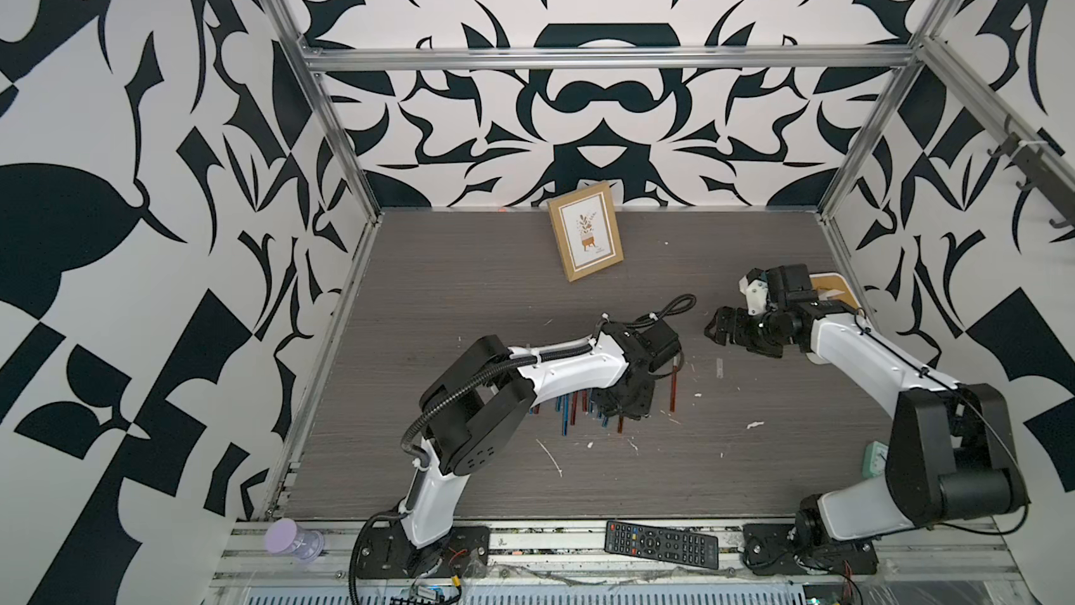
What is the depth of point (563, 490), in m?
0.82
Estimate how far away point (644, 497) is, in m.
0.81
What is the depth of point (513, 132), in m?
1.10
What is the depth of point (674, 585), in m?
0.73
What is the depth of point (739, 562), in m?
0.75
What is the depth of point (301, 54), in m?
0.92
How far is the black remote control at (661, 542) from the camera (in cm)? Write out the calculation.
Opposite edges: (603, 533), (719, 552)
Real size ≈ 17.9 cm
Apparent size = √((719 − 603)² + (552 − 533)²) = 118 px
Focal length ≈ 480 px
Distance = focal length × real size ÷ apparent size = 480 × 17.9 ÷ 118 = 72.8 cm
